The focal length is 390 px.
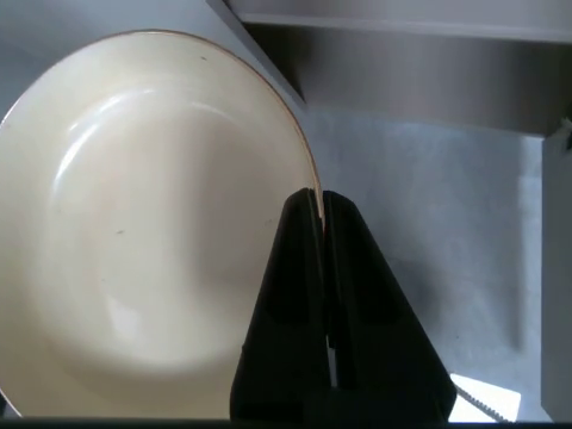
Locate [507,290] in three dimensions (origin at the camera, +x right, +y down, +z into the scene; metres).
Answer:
(0.430, 0.148, 0.752)

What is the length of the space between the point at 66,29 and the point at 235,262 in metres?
0.475

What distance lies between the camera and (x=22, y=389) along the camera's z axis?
0.501ft

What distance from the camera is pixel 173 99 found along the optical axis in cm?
17.5

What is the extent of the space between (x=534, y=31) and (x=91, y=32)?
1.602 ft

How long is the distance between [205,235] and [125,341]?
60mm

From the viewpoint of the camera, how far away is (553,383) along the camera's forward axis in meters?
0.575

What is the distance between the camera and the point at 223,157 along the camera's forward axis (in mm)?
173

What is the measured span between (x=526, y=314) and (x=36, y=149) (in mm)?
839

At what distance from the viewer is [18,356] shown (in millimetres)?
159

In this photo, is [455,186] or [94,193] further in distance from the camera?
[455,186]

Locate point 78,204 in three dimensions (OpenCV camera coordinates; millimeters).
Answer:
(-99, -5, 185)

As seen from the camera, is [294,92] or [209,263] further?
[294,92]

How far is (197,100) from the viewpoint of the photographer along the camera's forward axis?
173mm

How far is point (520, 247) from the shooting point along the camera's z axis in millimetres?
745

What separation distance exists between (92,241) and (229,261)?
0.068 m

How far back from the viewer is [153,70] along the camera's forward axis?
170 mm

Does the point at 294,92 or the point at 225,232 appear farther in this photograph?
the point at 294,92

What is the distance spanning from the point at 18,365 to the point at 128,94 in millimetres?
123

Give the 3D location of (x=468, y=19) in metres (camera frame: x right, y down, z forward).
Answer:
(0.181, -0.193, 0.381)

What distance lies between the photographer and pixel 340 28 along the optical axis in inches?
16.64
